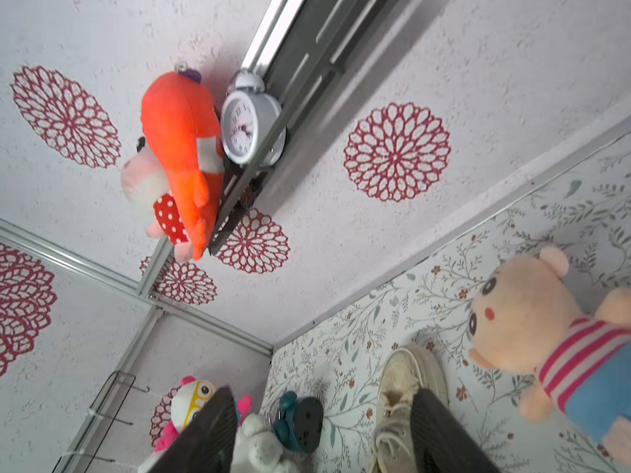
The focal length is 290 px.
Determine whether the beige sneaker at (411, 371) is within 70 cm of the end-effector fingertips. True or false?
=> True.
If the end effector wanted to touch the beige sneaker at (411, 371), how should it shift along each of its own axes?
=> Right 12.0 cm; down 24.2 cm; forward 22.2 cm.
